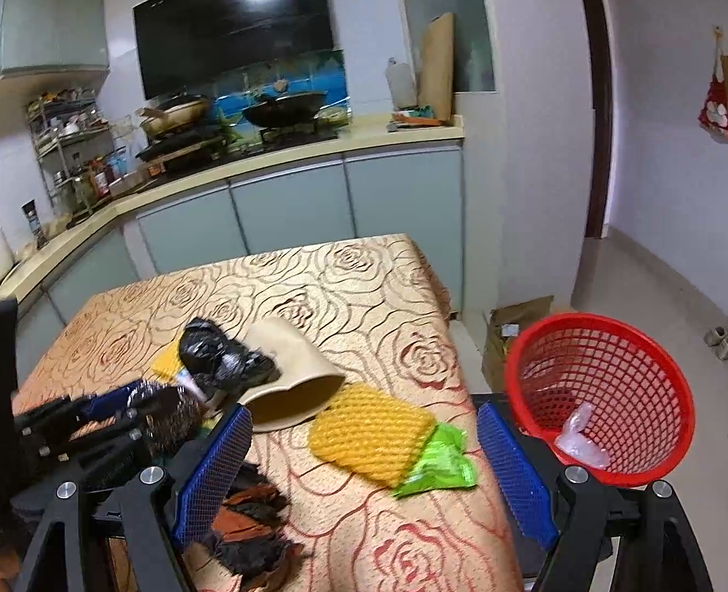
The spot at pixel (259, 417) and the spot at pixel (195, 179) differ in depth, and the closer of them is the spot at pixel (259, 417).
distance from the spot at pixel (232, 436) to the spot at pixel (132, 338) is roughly 0.403 m
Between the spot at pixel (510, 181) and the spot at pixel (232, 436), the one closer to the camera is the spot at pixel (232, 436).
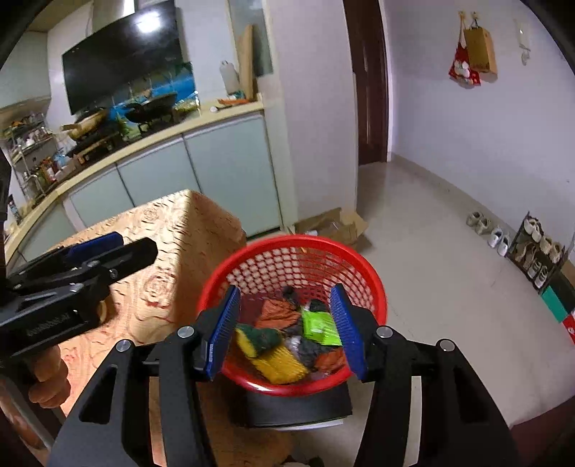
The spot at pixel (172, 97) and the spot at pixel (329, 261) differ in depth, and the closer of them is the spot at pixel (329, 261).
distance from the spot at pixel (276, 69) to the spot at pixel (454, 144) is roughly 1.504 m
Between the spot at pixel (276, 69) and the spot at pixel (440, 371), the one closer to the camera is the spot at pixel (440, 371).
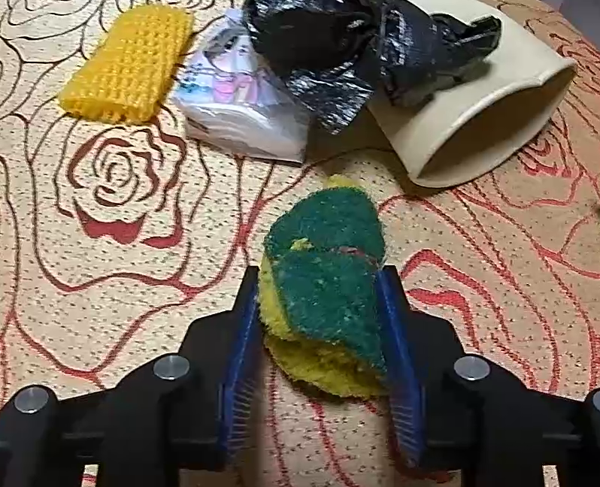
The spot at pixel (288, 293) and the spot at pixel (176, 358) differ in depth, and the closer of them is the spot at pixel (176, 358).
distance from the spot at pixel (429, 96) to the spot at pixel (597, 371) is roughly 0.112 m
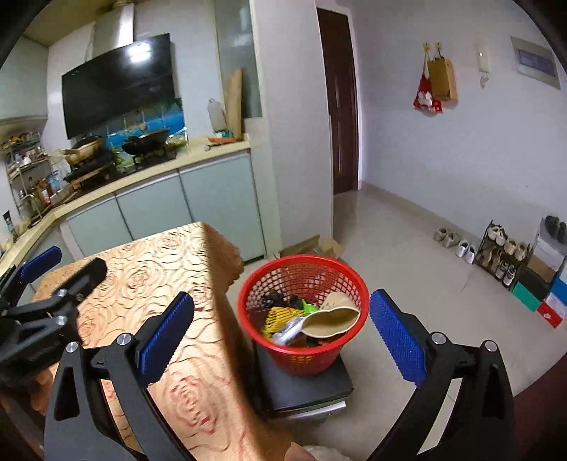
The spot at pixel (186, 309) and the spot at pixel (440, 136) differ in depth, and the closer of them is the spot at pixel (186, 309).
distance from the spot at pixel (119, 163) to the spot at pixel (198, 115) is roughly 0.673 m
